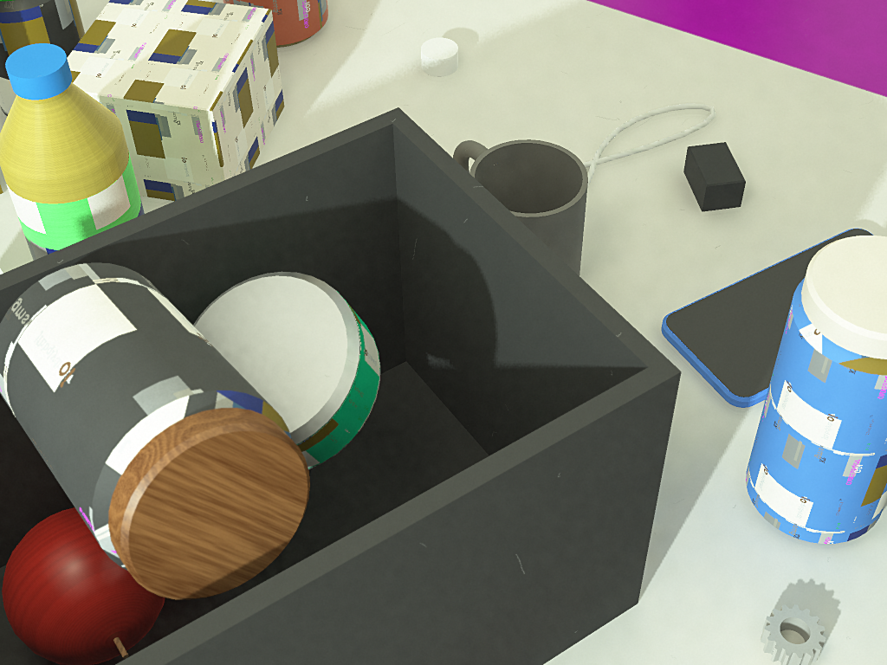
The can near <299, 356> and the bottle near <62, 155> sit about 20.3 cm from each other.
Measured from the camera, the bottle near <62, 155> is 64.8 cm away.
The range offset of pixel <838, 3> beyond the gear near <798, 625> is 195.1 cm.
From the camera's viewpoint, the farther of the can near <299, 356> and the box near <184, 87> is the box.
From the viewpoint of this photo, pixel <512, 190> is 74.9 cm away.
